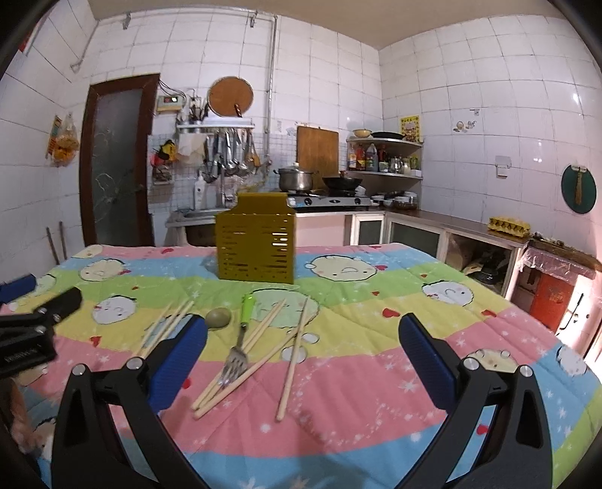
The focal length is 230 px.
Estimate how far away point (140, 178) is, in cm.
137.0
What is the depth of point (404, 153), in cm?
199.4
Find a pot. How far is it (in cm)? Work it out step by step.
Location: (295, 179)
Edge pixels: (279, 178), (312, 178)
Size in the image = 312 − 279 = 33 px
Physical size ≈ 22.8 cm
Distance = focal length × physical size ÷ size in the image = 230 × 22.8 ÷ 33 = 158.9 cm
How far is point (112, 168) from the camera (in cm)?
124.5
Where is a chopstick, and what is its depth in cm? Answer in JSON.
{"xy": [281, 413], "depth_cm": 16.2}
